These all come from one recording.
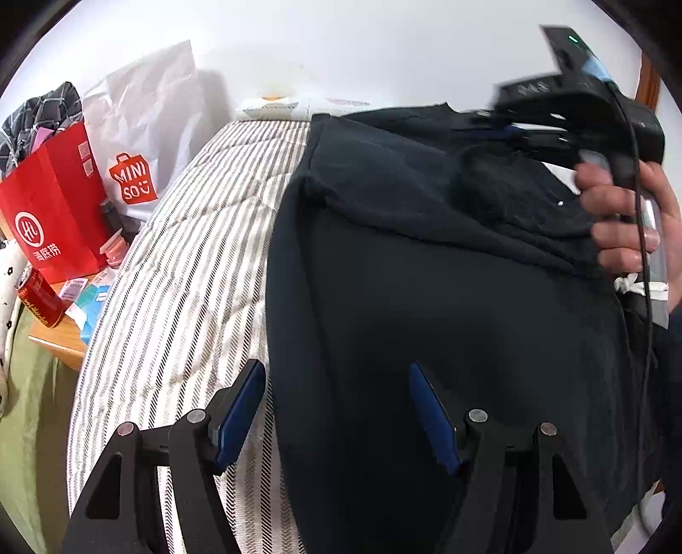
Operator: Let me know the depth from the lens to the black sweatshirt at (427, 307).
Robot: approx. 0.152 metres
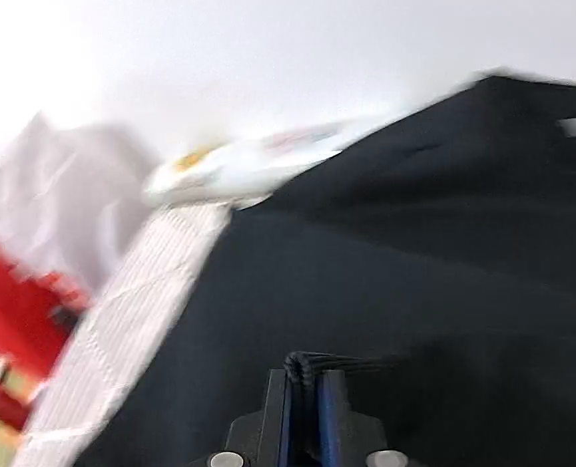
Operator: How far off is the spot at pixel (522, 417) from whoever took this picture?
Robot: approx. 0.142 metres
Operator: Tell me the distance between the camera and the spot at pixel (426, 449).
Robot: approx. 0.146 metres
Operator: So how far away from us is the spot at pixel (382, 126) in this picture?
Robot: approx. 0.313 metres
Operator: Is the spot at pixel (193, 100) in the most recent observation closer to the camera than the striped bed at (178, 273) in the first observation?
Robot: nope
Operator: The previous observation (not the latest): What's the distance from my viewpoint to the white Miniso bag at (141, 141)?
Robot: approx. 0.262 metres
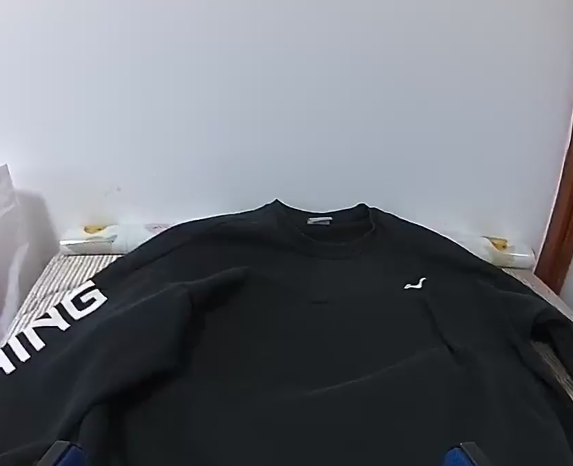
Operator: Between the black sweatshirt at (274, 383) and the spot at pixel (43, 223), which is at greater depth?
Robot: the spot at pixel (43, 223)
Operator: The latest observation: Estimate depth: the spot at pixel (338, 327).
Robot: approx. 0.514 metres
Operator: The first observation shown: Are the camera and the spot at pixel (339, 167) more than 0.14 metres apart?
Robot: yep
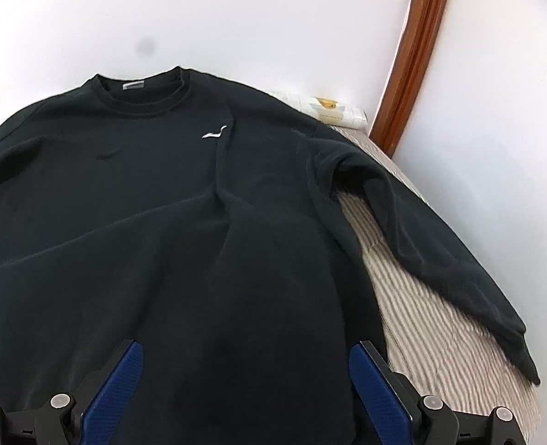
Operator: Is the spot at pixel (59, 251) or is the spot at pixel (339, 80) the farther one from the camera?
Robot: the spot at pixel (339, 80)
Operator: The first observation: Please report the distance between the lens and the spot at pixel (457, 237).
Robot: approx. 0.186 metres
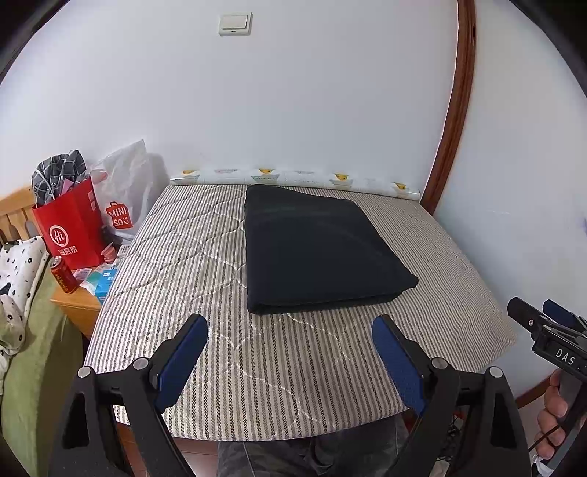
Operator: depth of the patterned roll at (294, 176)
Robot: approx. 0.676 metres
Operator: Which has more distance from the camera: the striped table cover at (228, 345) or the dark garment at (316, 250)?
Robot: the dark garment
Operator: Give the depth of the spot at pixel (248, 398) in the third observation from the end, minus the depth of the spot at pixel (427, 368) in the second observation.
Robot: 0.226 metres
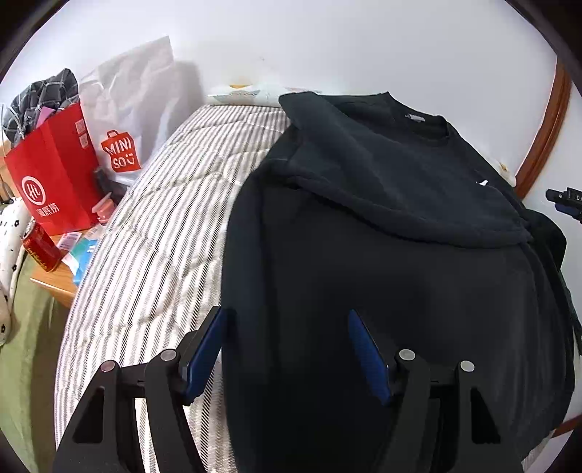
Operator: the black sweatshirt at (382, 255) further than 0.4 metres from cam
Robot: nope
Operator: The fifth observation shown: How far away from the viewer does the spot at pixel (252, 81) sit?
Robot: approx. 0.525 metres
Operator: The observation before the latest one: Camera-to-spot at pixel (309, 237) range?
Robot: approx. 0.388 metres
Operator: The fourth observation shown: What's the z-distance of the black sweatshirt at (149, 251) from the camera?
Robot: approx. 0.208 metres
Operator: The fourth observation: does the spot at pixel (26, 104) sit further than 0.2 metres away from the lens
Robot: yep
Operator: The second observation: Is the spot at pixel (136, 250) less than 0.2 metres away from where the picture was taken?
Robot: nope
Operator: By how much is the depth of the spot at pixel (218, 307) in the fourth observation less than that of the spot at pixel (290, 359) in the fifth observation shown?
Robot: 0.096 metres
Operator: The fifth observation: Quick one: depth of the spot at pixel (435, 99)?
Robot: approx. 0.579 metres
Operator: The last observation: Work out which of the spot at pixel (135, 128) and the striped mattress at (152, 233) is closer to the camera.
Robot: the striped mattress at (152, 233)
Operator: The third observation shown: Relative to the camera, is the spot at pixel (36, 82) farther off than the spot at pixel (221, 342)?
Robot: yep
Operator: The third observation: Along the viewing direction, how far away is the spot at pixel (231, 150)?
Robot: approx. 0.674 metres
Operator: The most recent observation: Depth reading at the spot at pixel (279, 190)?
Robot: approx. 0.177 metres
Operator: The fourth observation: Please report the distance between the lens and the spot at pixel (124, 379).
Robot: approx. 0.080 metres
